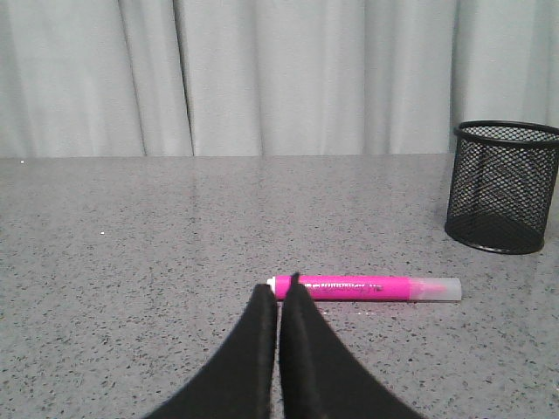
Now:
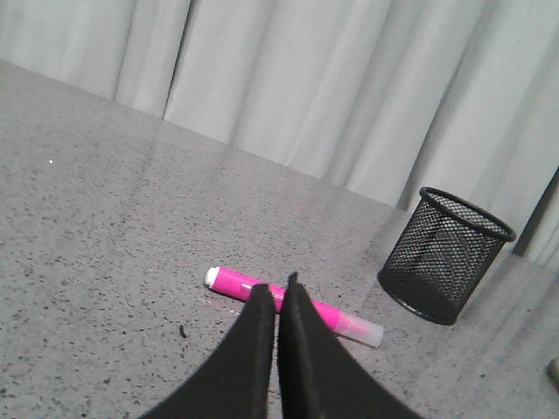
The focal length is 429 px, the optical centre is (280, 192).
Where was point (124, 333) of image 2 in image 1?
hidden
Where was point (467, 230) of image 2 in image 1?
[515, 150]
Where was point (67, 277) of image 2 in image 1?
[140, 332]
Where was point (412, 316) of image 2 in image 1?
[493, 256]
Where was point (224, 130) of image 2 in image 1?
[251, 144]
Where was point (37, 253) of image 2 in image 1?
[110, 320]
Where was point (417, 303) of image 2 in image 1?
[493, 241]
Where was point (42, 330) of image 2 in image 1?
[130, 388]
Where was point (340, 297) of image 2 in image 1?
[408, 263]
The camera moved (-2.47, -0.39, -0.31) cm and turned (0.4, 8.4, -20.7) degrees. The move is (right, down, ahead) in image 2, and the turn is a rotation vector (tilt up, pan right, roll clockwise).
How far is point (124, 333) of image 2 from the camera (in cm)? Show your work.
Same point in image 1: hidden, so can't triangulate
Depth ≈ 22.9 cm
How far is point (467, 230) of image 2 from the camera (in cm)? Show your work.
Same point in image 1: (515, 150)
Lens distortion: small
With the camera's turn undone = (515, 150) rotated by (-0.4, -8.4, 20.7) degrees = (439, 225)
Shift in x = 439 − 467 = -28 px
Pixels from centre = 439 − 280 = 159 px
Depth = (focal length × move right − pixels from centre × move ahead) ÷ shift = (429 × (-2.47) − 159 × (-0.31)) ÷ (-28) = (-1059.63 − (-49.29)) ÷ (-28) = -1010.34 ÷ (-28) = 36.1 cm
